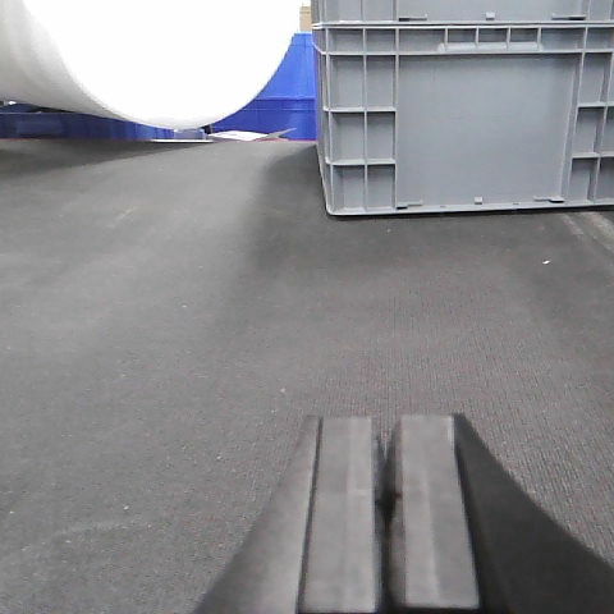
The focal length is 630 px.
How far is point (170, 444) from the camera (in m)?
0.38
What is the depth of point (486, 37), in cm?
74.2
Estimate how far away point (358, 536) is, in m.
0.08
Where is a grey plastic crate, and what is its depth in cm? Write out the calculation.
Pixel: (445, 118)
Edges: (480, 25), (484, 209)
Span in the image = √((484 - 480)² + (209 - 25)²) = 184 px
Real span ≈ 21.9 cm
Depth = focal length · real span / span in the image = 630 · 21.9 / 184 = 75.0 cm
